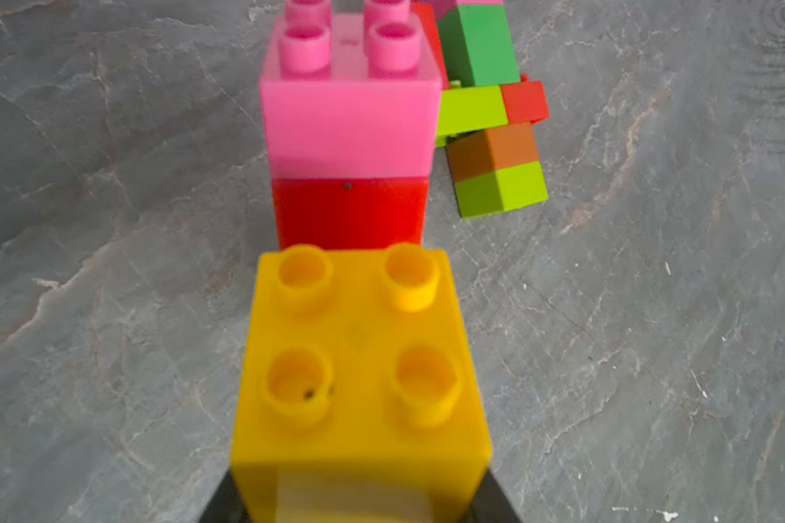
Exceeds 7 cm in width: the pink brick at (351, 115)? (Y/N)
N.

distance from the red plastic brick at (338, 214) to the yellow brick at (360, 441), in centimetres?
4.5 cm.

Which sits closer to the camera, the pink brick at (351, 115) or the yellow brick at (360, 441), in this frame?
The yellow brick.

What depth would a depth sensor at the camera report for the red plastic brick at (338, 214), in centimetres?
9.6 cm.

